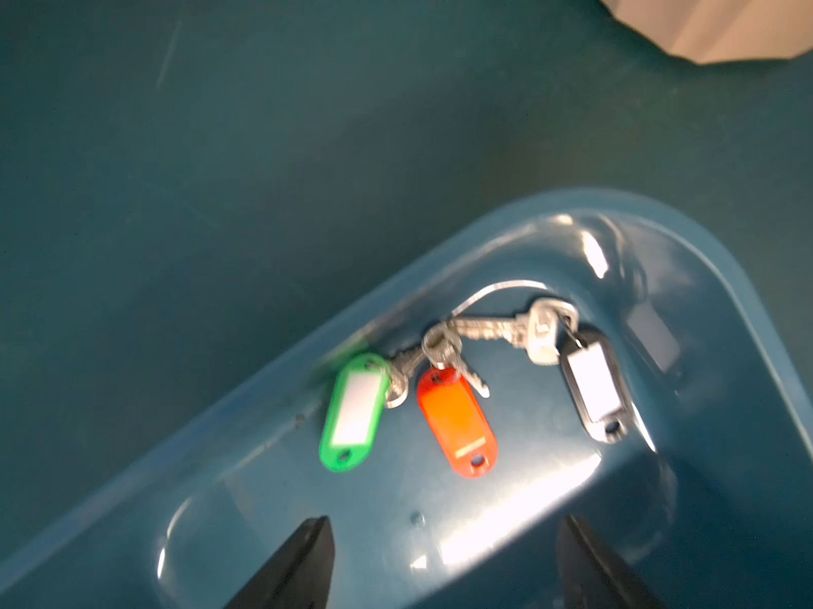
Prompt: Is the gripper's left side, from the camera's view, the side facing the black-tagged key at (593, 384)?
Response: no

Prompt: In standard image coordinates, is the x value of the black-tagged key at (593, 384) less than half the image width?
Response: no

Prompt: If each half of the frame held a separate inventory, which half's inventory, right or left, would be missing the storage box at (749, 298)?
Response: left

